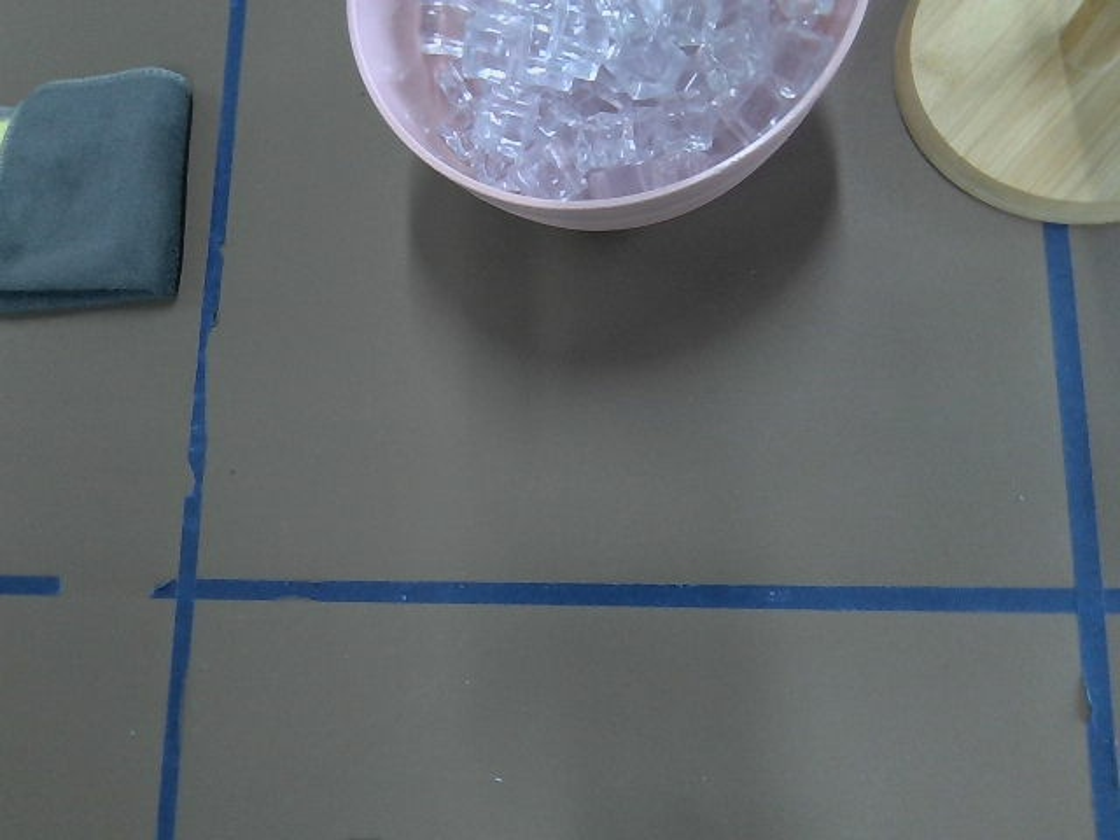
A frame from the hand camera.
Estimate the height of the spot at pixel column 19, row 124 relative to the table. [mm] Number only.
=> 17
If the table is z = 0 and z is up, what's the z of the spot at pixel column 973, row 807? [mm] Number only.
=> 0
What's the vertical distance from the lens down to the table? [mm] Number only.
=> 361
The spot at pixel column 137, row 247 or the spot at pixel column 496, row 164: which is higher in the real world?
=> spot at pixel column 496, row 164
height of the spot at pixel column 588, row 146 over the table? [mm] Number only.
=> 54
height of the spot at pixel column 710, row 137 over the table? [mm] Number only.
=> 53
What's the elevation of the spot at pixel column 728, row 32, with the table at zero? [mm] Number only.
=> 53
